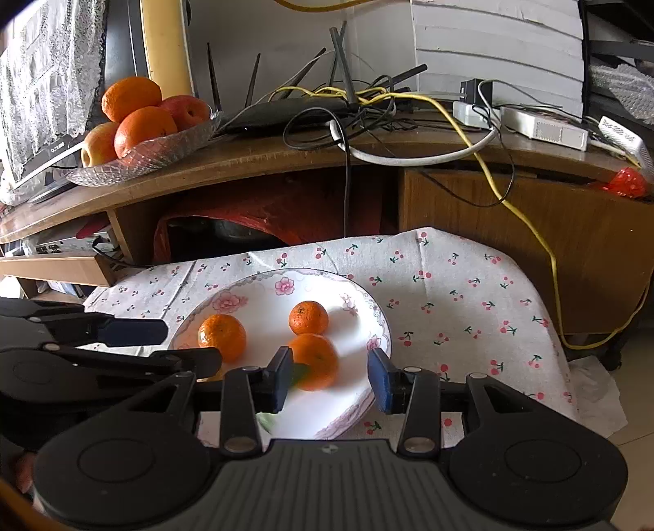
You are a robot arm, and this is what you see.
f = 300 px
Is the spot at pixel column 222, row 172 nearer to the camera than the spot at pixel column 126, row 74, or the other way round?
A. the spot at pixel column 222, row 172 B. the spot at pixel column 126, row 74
A.
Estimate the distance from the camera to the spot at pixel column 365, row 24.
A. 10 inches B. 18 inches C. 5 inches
B.
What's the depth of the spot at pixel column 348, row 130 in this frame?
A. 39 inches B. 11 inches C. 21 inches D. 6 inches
B.
